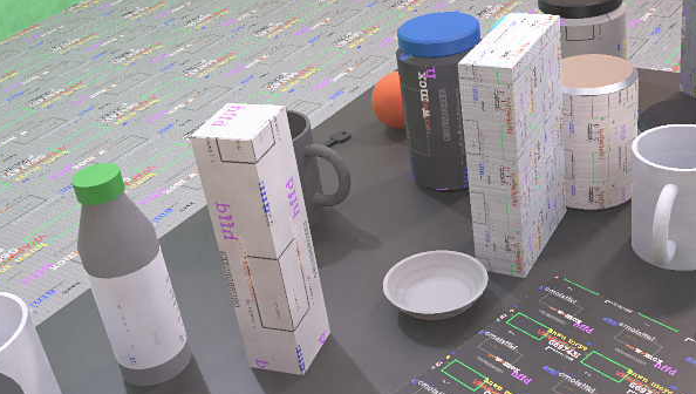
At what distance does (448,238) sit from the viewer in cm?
72.7

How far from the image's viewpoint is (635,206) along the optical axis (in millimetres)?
653

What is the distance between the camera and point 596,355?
0.554 m

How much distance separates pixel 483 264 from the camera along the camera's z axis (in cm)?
67.9

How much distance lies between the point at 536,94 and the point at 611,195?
13.7cm

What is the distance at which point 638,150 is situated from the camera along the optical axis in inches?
25.73

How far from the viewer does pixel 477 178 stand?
641 mm

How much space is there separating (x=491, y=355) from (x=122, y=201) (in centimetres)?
25.2

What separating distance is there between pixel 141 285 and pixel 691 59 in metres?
0.569

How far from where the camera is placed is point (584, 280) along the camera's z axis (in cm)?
65.3

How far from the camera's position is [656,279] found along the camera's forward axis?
64.1 centimetres

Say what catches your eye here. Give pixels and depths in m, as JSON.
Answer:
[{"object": "bottle", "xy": [129, 279], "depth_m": 0.585}, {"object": "box", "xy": [514, 140], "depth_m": 0.608}, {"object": "bowl", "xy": [435, 284], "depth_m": 0.670}, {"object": "can", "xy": [599, 130], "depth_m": 0.687}]

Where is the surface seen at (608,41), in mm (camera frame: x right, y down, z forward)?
(251, -149, 861)

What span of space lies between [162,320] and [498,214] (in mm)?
245

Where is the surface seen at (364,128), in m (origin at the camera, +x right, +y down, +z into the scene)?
(0.017, -0.070, 0.923)
